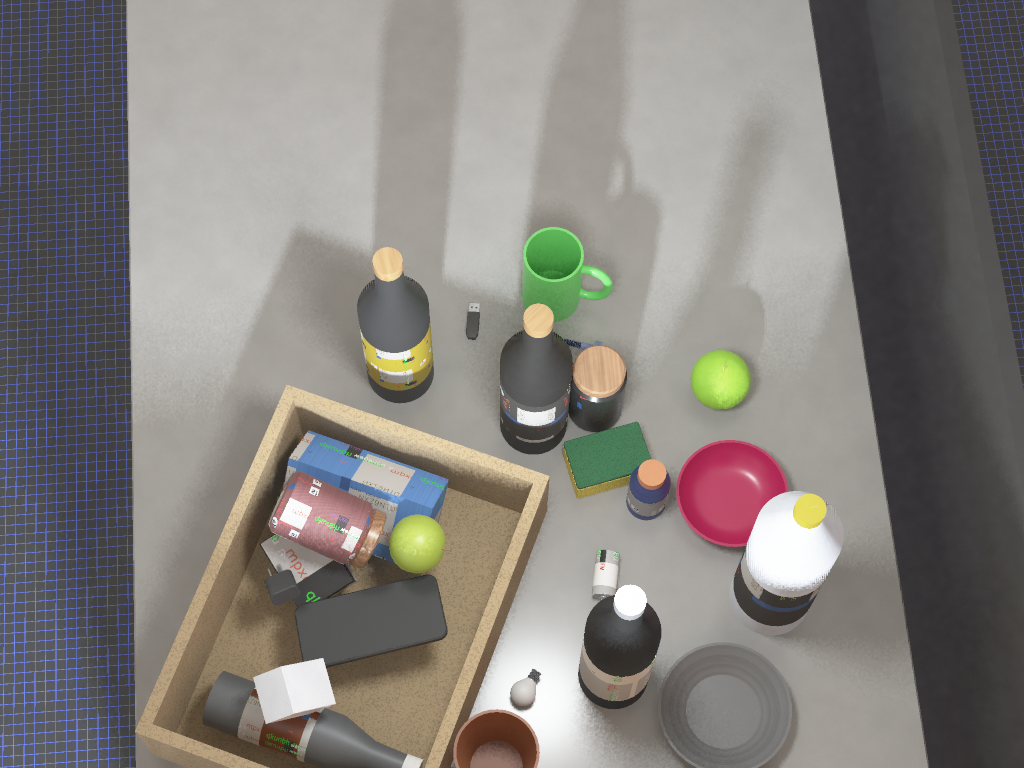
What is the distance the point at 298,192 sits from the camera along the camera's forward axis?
2.384 metres

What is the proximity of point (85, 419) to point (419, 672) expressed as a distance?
3.370ft

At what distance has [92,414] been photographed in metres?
3.011

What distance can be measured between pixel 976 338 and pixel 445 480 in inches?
23.55

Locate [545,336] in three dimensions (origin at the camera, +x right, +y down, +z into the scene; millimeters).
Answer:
(33, -47, 2014)

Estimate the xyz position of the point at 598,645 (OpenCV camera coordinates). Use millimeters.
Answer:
(85, 257, 1981)

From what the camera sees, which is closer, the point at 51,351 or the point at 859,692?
the point at 859,692

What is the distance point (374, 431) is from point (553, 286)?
0.260 m

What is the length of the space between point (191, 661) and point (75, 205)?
4.028ft

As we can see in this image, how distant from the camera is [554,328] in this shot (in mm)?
2323

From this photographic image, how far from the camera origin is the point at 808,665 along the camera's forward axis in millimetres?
2180

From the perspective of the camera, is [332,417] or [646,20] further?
[646,20]

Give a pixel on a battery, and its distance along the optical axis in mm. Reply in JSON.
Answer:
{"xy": [605, 574], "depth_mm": 2189}

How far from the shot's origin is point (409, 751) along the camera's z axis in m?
2.140

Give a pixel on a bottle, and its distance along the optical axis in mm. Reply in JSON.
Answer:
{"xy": [785, 562], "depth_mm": 1968}

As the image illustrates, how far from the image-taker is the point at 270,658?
217.6 centimetres

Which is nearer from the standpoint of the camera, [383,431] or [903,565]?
[383,431]

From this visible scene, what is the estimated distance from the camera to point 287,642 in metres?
2.182

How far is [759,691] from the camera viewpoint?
216.2 cm
